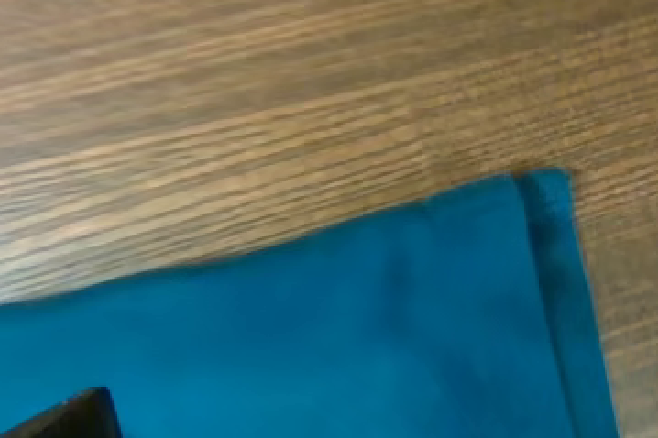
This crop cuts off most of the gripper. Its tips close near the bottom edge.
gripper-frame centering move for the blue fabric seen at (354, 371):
left 1.7 cm, then down 4.1 cm
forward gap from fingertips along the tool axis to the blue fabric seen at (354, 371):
6.0 cm
